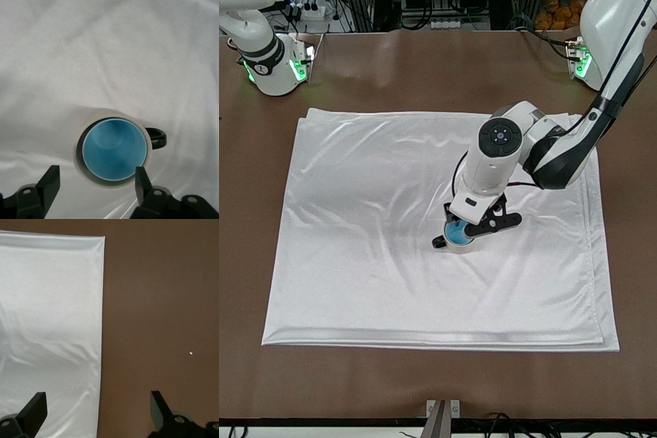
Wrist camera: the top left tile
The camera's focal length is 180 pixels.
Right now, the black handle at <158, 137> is 13.0 cm from the gripper tips.
